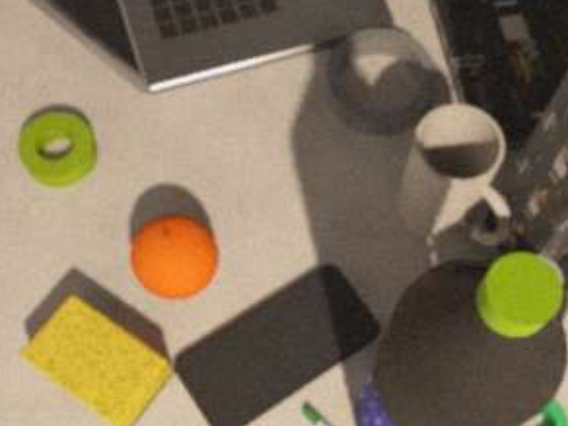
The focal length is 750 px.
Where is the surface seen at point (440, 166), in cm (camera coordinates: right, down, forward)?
(13.5, -3.9, 64.3)

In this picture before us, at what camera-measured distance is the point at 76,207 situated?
0.647 metres

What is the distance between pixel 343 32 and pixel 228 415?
36.4 cm

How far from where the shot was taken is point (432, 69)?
672 millimetres

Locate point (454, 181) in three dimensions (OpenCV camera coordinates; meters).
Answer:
(0.123, -0.022, 0.536)

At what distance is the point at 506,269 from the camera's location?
0.937ft

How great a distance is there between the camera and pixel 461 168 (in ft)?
2.069

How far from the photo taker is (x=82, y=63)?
70.8 cm

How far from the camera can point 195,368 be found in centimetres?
57.7

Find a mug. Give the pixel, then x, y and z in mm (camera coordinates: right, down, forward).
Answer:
[456,156], at (144, -46, 622)

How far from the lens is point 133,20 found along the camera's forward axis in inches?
28.05

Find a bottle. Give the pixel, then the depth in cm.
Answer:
[463,362], 31.3 cm

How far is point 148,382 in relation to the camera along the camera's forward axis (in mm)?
542
